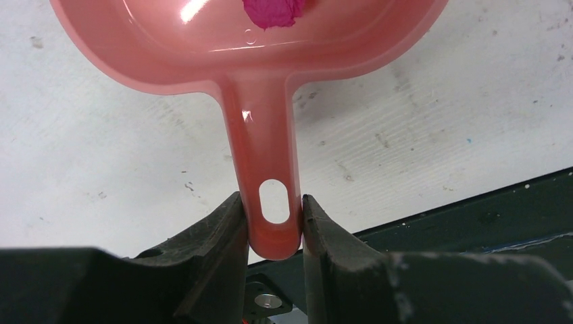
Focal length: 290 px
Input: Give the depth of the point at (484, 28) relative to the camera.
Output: 14.5 cm
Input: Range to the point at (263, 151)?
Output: 12.1 cm
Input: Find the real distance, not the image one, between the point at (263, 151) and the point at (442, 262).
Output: 9.4 cm
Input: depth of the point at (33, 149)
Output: 22.6 cm
